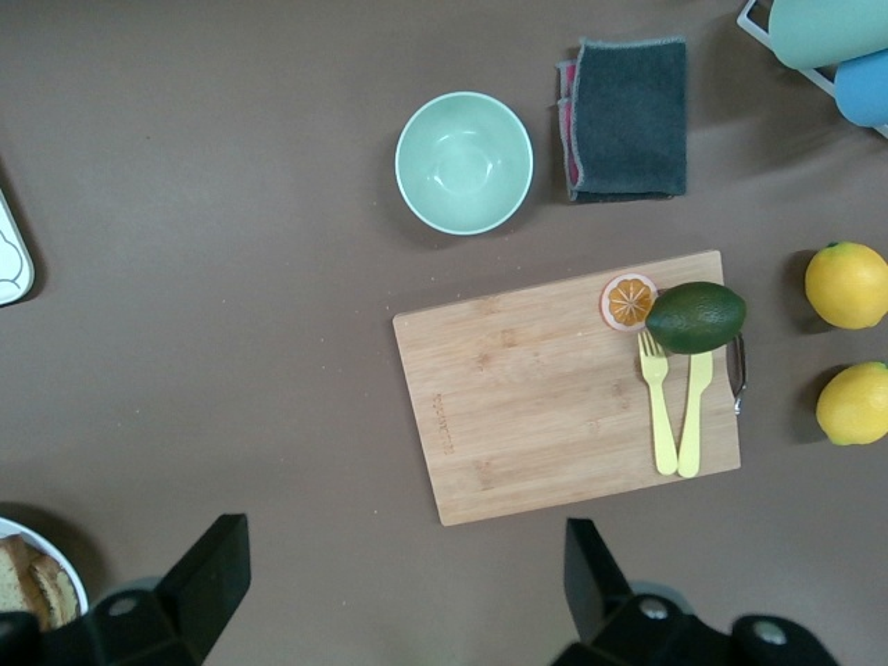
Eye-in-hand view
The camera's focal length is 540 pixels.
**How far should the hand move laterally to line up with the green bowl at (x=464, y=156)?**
3.0 cm right, approximately.

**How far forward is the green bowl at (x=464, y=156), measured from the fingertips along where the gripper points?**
36.3 cm along the approach axis.

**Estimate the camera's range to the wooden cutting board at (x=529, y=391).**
I'd estimate 55.3 cm.

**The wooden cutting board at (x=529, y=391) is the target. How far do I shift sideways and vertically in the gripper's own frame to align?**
It's 9.9 cm right and 4.4 cm down.

